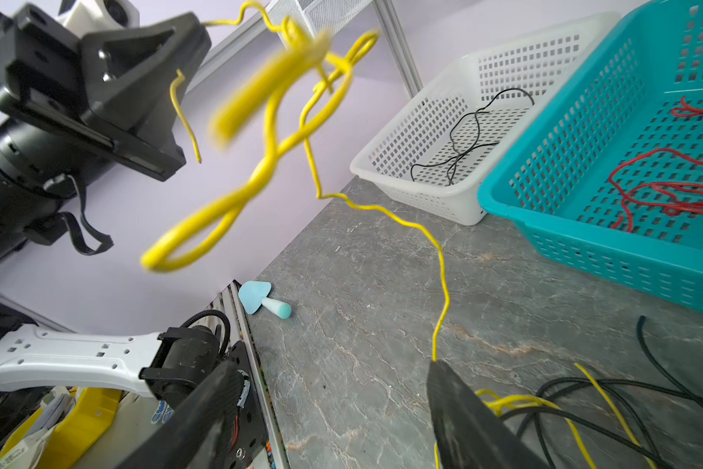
In the end effector's frame, what is the left/right and up/down move toward the teal basket at pixel (605, 121) in inches? Tell me briefly. Answer: Go 13.5 inches right and 1.9 inches up.
How far is the teal basket at pixel (605, 121) from where the picture was taken in inches? Tell me briefly. Answer: 12.8 inches from the camera.
